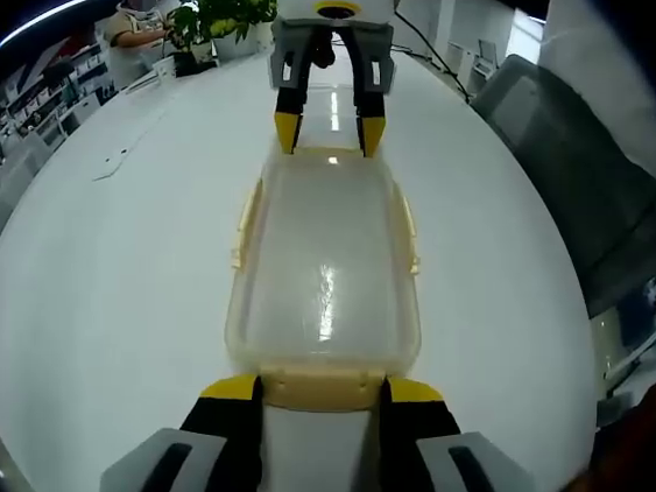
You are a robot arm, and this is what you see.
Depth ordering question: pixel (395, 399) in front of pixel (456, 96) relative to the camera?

yep

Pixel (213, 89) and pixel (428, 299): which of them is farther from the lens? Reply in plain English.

Checking pixel (213, 89) against pixel (428, 299), the farther from the camera turns out to be pixel (213, 89).

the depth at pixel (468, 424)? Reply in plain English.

Pixel (468, 424) has a depth from the camera of 0.099 m.

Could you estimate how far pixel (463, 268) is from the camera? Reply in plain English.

The z-distance from the camera to pixel (463, 268) is 0.160 m.

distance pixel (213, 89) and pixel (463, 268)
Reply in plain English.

A string stretched from pixel (213, 89) to pixel (463, 268) would measure 0.505 m.

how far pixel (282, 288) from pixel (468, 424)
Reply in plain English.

Pixel (282, 288) and pixel (468, 424) sit about 0.143 m from each other.

